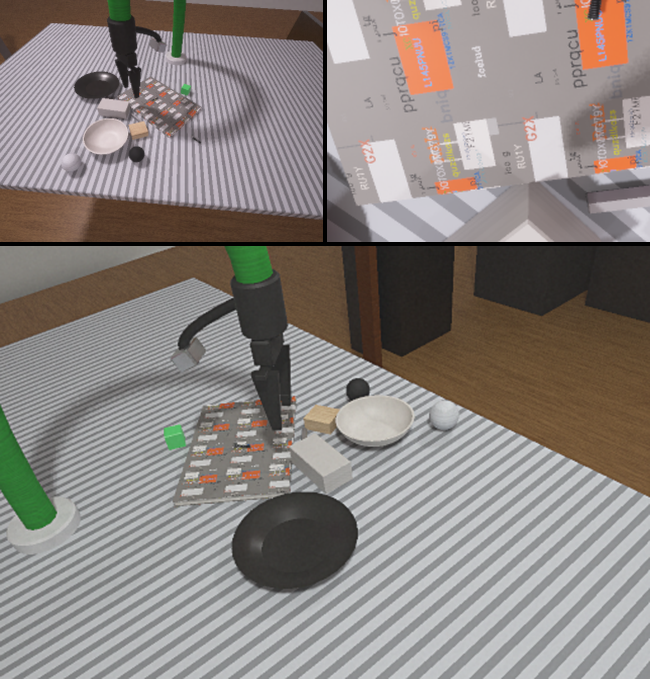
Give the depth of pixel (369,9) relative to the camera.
About 0.161 m.
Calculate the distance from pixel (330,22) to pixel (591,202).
About 0.118 m.
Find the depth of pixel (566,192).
About 0.196 m.
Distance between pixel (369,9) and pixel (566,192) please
About 0.105 m.
